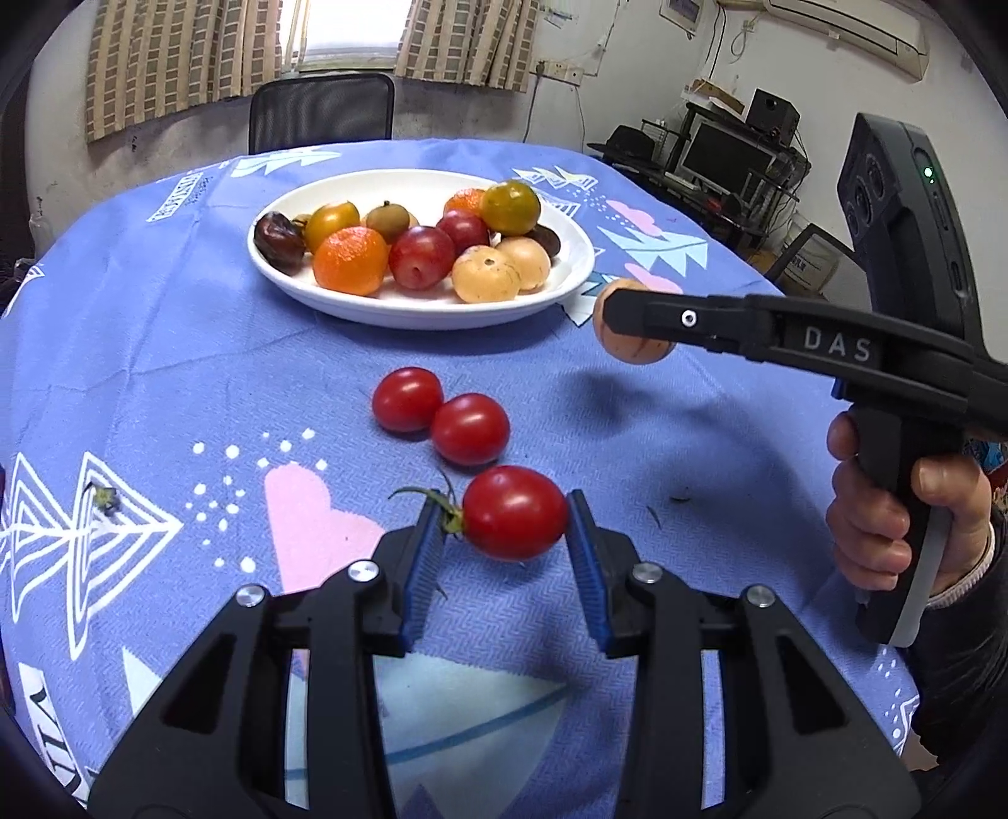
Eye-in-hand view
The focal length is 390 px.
Question: Work out the camera-relative left/right, up/down and forward/back move that takes the glossy red cherry tomato near x=512, y=507 to the spot where the white plate near x=421, y=191 is. Round it.
Answer: 8 cm to the left, 23 cm up, 23 cm forward

Question: Would a 6 cm gap between the fingers be wide enough for the glossy red cherry tomato near x=512, y=507?
Answer: yes

